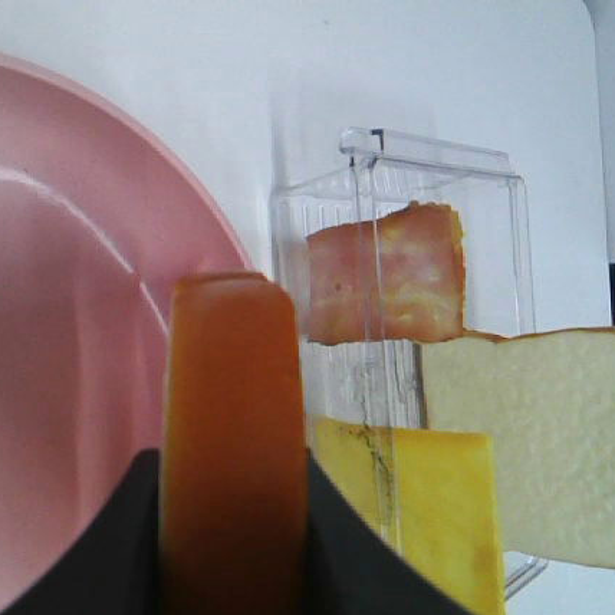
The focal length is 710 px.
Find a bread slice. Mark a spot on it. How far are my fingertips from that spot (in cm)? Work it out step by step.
Where the fingertips would meet: at (217, 499), depth ≈ 12.1 cm
Bread slice: at (576, 405), depth ≈ 30.9 cm
Forward = object depth - fingertip depth = 30.9 - 12.1 = 18.8 cm
Right of the fingertips ≈ 15.5 cm
Down from the fingertips ≈ 0.8 cm
Total distance = √(forward² + right² + down²) = √(18.8² + 15.5² + 0.8²) = 24.4 cm
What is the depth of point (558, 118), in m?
0.50
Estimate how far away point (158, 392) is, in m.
0.23
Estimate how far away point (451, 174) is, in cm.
30.3
